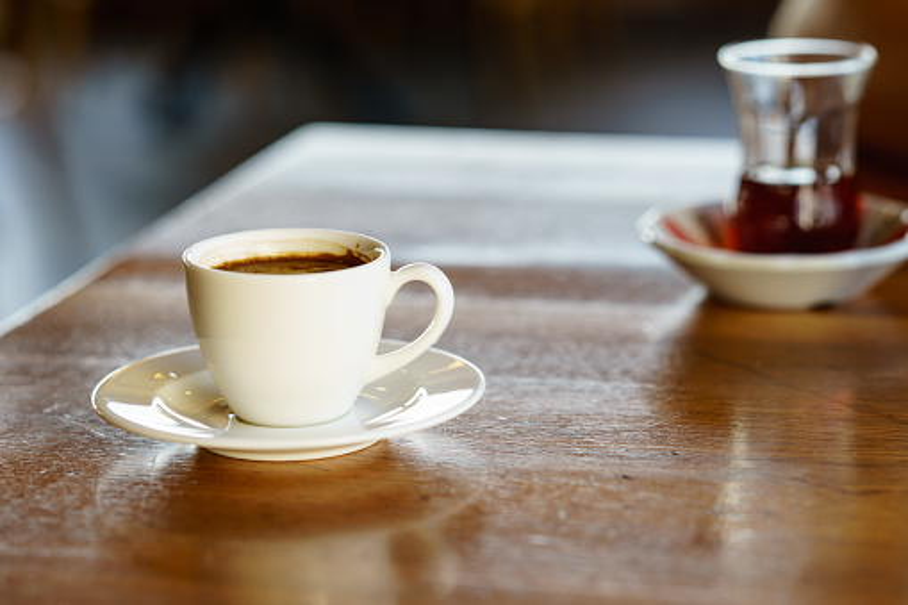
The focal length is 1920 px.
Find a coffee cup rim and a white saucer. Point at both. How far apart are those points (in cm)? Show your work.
Coffee cup rim: pixel (282, 247), depth ≈ 60.7 cm
White saucer: pixel (216, 430), depth ≈ 57.1 cm
Difference in the image plane ≈ 5.8 cm
Depth difference = 60.7 - 57.1 = 3.6 cm
Total distance = √(difference in the image plane² + depth difference²) = √(5.8² + 3.6²) = 6.8 cm
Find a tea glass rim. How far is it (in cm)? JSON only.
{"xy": [792, 49], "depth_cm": 77.5}
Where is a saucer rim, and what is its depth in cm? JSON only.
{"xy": [291, 436], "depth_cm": 56.2}
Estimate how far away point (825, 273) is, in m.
0.720
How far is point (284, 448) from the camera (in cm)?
55.3
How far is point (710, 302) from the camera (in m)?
0.758
